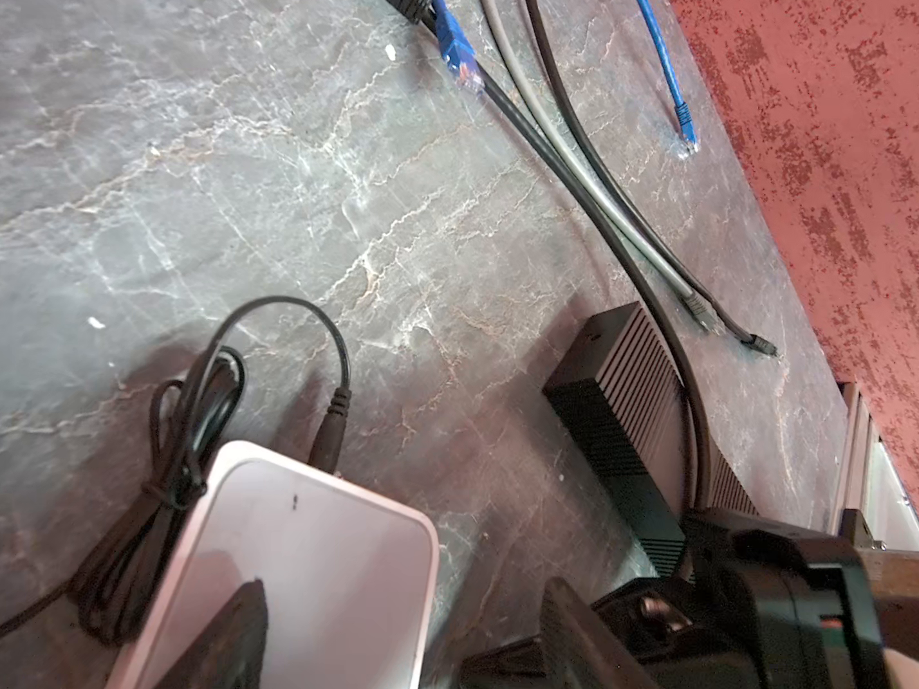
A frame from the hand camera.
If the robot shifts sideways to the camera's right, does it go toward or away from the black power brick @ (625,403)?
toward
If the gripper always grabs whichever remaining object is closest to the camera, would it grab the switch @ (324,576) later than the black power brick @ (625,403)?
no
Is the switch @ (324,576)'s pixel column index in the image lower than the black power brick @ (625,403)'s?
yes
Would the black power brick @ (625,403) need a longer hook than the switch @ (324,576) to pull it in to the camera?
yes
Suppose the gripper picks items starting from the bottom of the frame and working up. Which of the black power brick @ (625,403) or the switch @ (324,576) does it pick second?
the black power brick
